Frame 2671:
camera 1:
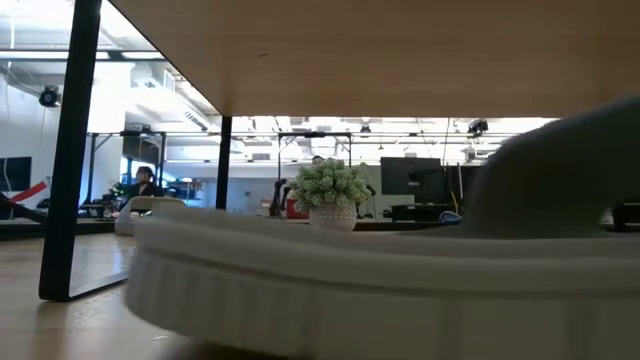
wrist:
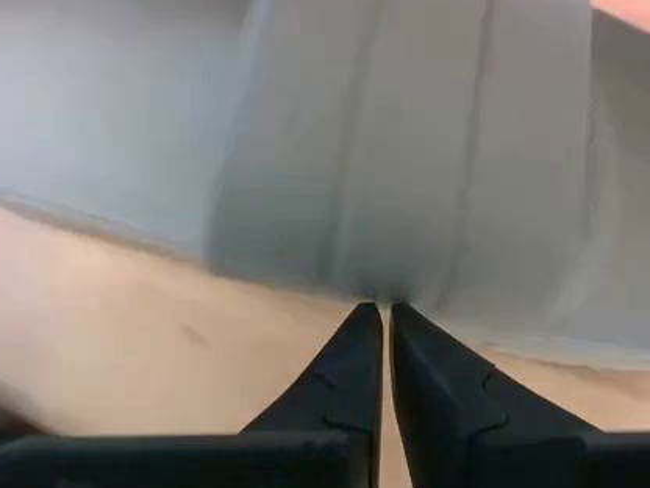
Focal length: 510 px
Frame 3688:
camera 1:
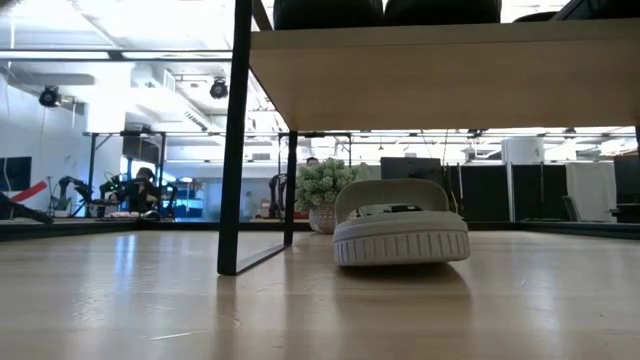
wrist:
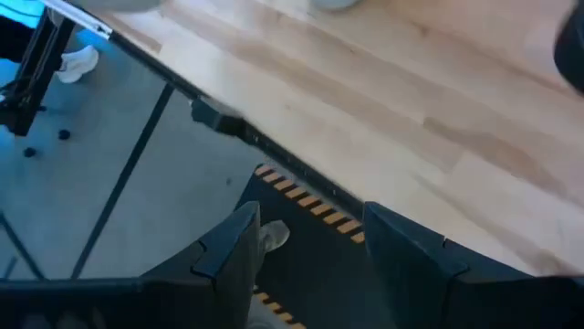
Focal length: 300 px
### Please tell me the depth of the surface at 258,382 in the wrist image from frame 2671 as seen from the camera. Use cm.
Around 14.7 cm.

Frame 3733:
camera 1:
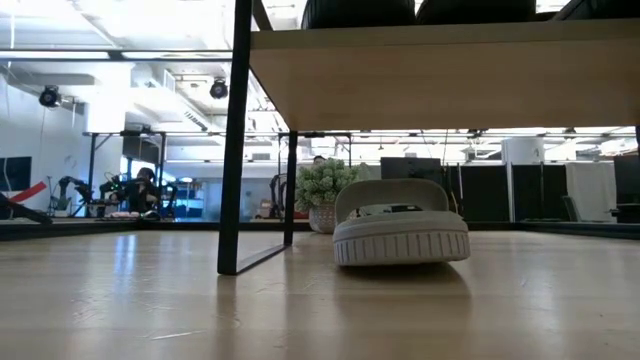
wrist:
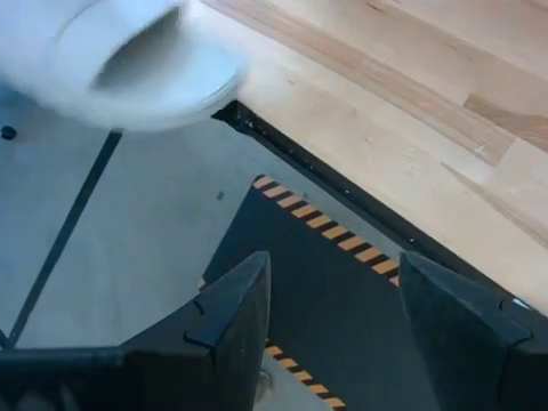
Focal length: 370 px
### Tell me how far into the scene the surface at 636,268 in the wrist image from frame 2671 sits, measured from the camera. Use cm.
Around 13.5 cm.

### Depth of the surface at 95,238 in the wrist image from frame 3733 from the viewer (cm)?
Somewhere near 166.7 cm.

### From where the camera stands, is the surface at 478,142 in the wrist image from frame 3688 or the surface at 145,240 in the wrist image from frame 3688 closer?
Going with the surface at 478,142 in the wrist image from frame 3688.

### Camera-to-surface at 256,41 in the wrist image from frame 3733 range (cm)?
I'd say 36.1 cm.

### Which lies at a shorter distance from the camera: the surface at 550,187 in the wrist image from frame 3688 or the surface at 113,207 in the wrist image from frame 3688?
The surface at 550,187 in the wrist image from frame 3688 is in front.

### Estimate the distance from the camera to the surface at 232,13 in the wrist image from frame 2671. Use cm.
Depth: 17.5 cm.

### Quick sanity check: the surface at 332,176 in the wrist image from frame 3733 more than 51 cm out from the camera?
no

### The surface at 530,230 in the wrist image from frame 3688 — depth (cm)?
Maybe 25.3 cm.

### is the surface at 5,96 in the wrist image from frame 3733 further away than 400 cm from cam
no

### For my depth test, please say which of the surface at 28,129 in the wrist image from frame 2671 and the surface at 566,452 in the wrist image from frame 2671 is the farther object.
The surface at 28,129 in the wrist image from frame 2671 is the farther one.

